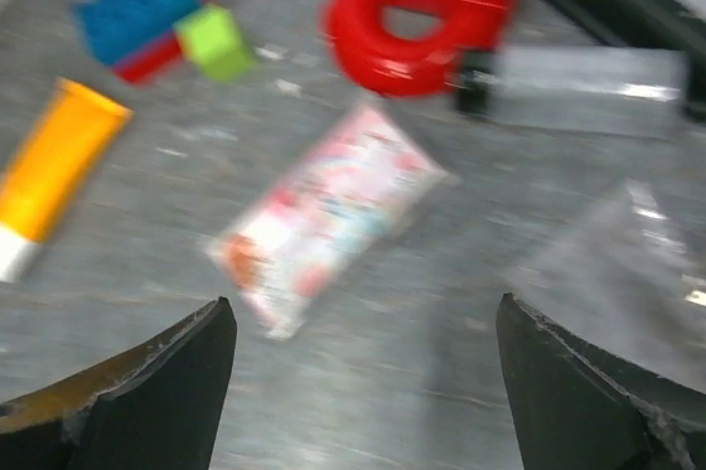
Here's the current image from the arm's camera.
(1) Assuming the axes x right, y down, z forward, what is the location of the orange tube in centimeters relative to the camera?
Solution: (-16.3, -7.2, 30.5)
